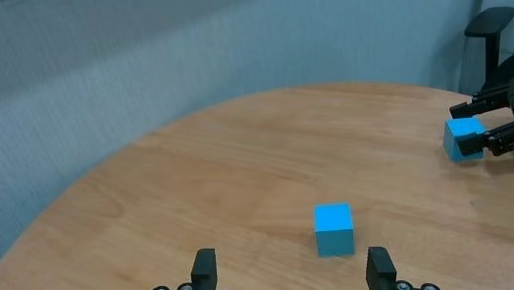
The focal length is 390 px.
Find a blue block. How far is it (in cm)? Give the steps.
Location: (334, 217)
Endpoints: (332, 203), (336, 254)
Size in the image = √((336 − 332)² + (254 − 203)²) = 51 px
True size ≈ 4.1 cm
Distance from the camera = focal length × true size ÷ size in the image = 390 × 4.1 ÷ 51 = 31.4 cm
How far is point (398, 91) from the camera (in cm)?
51.6
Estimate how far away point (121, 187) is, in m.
0.451
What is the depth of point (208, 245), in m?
0.349
